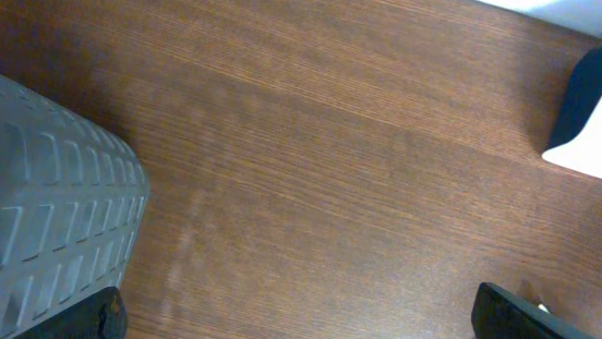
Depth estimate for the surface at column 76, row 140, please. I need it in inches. about 8.1 inches
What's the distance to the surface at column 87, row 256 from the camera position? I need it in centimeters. about 22.3 centimeters
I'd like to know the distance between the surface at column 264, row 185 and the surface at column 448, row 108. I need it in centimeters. about 20.5 centimeters
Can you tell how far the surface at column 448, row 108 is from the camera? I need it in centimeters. about 36.5 centimeters
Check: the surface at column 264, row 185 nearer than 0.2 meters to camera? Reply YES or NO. NO
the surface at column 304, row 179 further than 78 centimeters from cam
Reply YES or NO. NO
